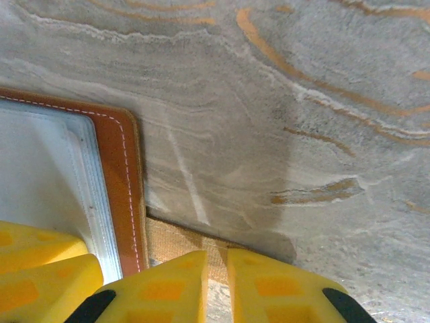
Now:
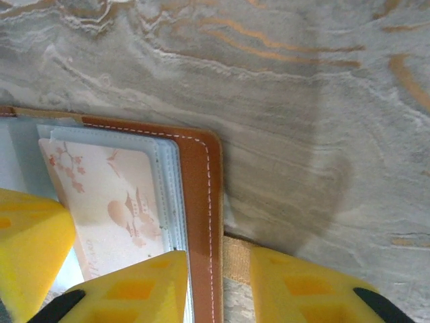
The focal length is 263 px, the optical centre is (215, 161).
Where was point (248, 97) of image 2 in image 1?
[124, 61]
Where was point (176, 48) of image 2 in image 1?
[50, 12]
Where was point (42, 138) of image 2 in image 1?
out of view
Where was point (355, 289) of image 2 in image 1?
on the gripper
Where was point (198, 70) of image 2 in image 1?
[75, 36]
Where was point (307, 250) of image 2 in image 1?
[205, 216]
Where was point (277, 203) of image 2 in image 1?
[169, 170]
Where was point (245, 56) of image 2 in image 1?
[113, 18]
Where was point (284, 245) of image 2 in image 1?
[184, 212]
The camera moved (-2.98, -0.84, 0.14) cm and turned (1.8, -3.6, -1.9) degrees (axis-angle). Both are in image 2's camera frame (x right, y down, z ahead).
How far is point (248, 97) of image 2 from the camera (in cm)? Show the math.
Same point in image 1: (124, 61)
Lens distortion: small
Without the rotation = (124, 61) rotated by (-1.8, 3.6, 1.9) degrees = (146, 70)
Parallax in x = 146 - 248 = -102 px
Pixels from centre = 146 - 215 = -69 px
Depth = (focal length * move right - pixels from centre * move ahead) / parallax = (263 * (-2.98) - (-69) * 0.14) / (-102) = (-783.74 - (-9.66)) / (-102) = -774.08 / (-102) = 7.6 cm
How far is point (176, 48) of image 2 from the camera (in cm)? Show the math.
Same point in image 1: (50, 12)
Lens distortion: small
Without the rotation = (50, 12) rotated by (-1.8, 3.6, 1.9) degrees = (79, 23)
Parallax in x = 79 - 176 = -97 px
Pixels from centre = 79 - 215 = -136 px
Depth = (focal length * move right - pixels from centre * move ahead) / parallax = (263 * (-2.98) - (-136) * 0.14) / (-97) = (-783.74 - (-19.04)) / (-97) = -764.7 / (-97) = 7.9 cm
